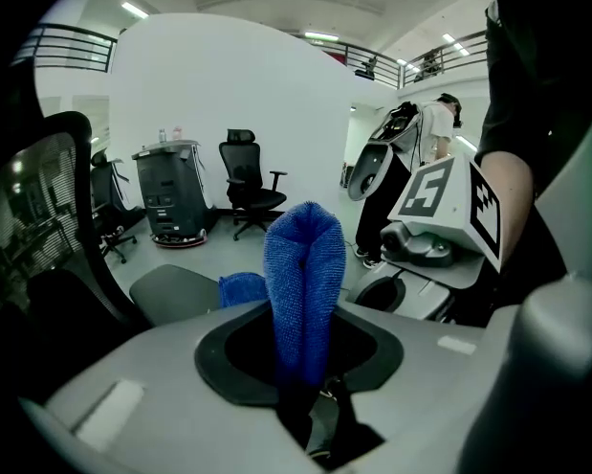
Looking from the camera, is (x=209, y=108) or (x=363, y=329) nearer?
(x=363, y=329)

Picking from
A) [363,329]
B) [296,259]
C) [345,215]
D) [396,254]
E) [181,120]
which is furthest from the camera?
[345,215]

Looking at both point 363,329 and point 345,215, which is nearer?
point 363,329

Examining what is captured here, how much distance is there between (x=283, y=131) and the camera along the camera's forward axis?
1.432m

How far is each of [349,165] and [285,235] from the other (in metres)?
4.286

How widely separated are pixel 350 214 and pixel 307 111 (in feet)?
5.328

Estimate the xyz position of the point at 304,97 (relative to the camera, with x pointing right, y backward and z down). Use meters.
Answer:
(0.094, -1.223, -1.567)

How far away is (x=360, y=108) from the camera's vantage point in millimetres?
2842

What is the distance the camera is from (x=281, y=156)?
1589mm

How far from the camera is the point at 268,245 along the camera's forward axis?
3.94 inches

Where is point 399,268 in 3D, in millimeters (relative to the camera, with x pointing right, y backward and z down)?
(101, -123, 32)

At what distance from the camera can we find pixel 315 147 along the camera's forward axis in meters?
1.556

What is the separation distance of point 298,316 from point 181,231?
160.3 centimetres

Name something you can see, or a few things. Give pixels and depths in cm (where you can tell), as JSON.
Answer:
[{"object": "grey armrest", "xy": [169, 294]}, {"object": "blue cloth", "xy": [305, 278], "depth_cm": 9.6}]

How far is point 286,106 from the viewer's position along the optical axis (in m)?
1.275

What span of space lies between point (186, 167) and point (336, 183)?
5.616 ft

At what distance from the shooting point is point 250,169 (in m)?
1.496

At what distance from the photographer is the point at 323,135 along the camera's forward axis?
4.854 ft
